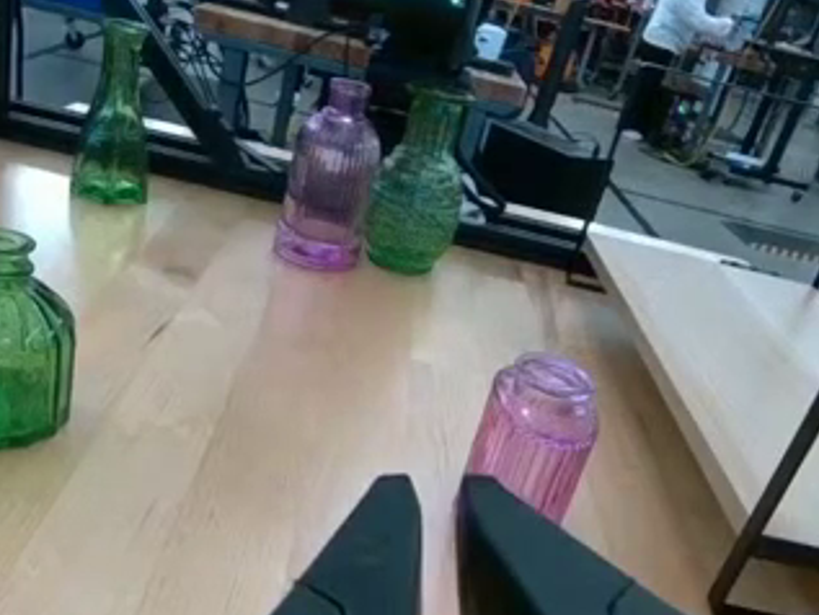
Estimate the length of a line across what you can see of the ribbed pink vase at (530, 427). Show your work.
Physical span ~ 4.2 cm
Edges: (487, 410), (588, 451)
Apparent span = sqrt((588 - 487)**2 + (451 - 410)**2) = 109 px
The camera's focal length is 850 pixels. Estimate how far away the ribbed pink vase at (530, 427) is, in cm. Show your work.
Depth = focal length * physical span / apparent span = 850 * 4.2 / 109 = 32.8 cm
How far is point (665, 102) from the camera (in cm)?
363.5
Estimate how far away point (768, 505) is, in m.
0.33
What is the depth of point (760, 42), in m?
3.41
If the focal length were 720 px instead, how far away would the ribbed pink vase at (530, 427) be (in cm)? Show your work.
Depth = focal length * physical span / apparent span = 720 * 4.2 / 109 = 27.7 cm
